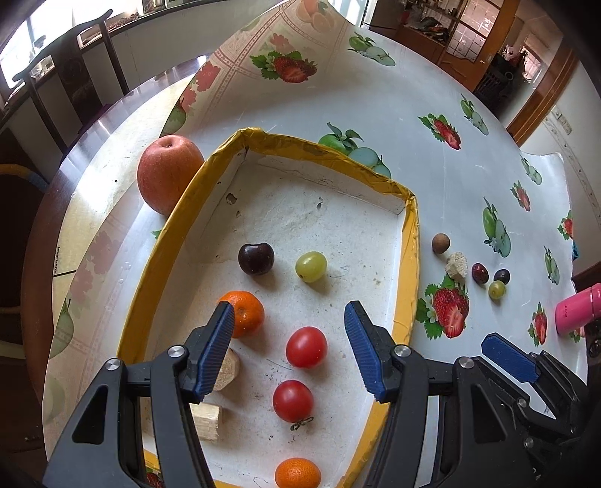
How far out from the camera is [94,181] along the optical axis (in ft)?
0.83

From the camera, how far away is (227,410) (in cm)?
14.4

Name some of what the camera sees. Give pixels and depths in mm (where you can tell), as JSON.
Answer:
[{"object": "green grape", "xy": [311, 266], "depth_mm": 179}, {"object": "pink bottle", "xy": [578, 308]}, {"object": "dark chair", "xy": [67, 74]}, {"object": "large apple", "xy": [169, 173], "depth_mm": 162}, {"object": "dark cherry", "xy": [256, 258], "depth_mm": 177}, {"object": "fruit-print cloth", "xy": [285, 56], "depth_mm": 254}]

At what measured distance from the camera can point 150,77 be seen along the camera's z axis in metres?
0.74

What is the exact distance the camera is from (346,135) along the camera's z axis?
0.808 ft

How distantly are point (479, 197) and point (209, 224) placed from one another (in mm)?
362

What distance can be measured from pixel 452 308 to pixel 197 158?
11.63 inches

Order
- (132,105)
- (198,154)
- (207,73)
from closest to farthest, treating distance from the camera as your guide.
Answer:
(198,154) < (207,73) < (132,105)

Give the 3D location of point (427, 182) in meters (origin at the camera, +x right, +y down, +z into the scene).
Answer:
(0.172, -0.080, 0.244)

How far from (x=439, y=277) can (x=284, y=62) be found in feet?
1.13

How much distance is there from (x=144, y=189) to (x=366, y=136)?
24.7 cm

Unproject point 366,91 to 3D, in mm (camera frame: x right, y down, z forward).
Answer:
(110, -220, 262)

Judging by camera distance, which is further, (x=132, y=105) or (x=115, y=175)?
(x=132, y=105)

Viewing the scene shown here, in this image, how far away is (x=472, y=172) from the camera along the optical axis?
10.25 inches

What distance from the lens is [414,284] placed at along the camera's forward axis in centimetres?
16.5

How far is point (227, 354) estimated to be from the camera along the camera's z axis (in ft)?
0.46

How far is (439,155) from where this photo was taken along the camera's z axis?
0.832 feet

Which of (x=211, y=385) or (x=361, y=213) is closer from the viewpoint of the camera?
(x=211, y=385)
